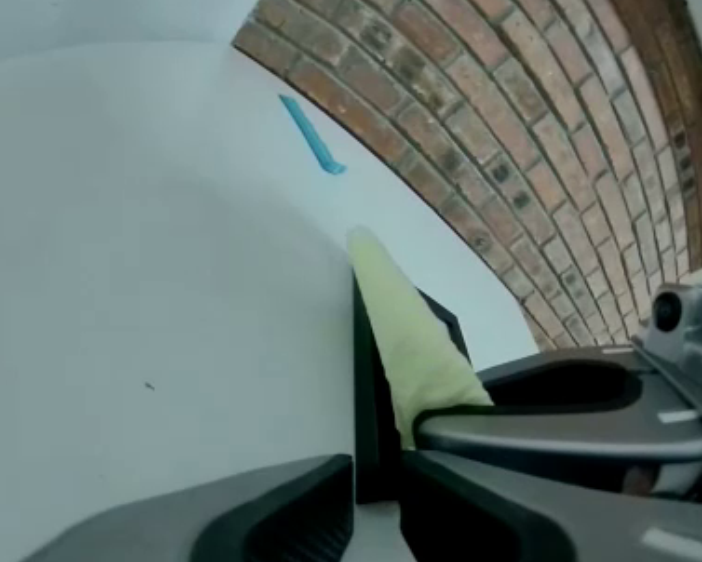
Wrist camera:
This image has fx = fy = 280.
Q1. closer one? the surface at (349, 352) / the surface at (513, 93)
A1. Pretty sure it's the surface at (349, 352).

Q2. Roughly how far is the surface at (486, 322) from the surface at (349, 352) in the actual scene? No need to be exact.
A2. 27 centimetres or so.

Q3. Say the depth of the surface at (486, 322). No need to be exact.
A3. About 34 centimetres.

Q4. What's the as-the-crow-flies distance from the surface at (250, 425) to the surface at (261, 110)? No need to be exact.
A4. Close to 31 centimetres.

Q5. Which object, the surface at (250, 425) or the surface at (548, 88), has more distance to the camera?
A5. I think the surface at (548, 88).

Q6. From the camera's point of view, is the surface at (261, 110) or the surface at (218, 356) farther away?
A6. The surface at (261, 110) is deeper.

